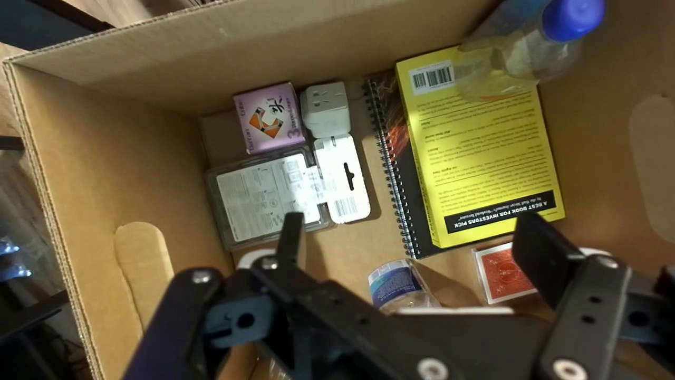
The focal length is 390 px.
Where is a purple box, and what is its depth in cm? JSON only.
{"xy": [270, 119], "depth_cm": 39.2}
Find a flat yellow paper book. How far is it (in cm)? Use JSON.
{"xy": [474, 148], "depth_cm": 41.4}
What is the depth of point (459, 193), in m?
0.418
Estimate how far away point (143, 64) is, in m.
0.256
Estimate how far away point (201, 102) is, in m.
0.388
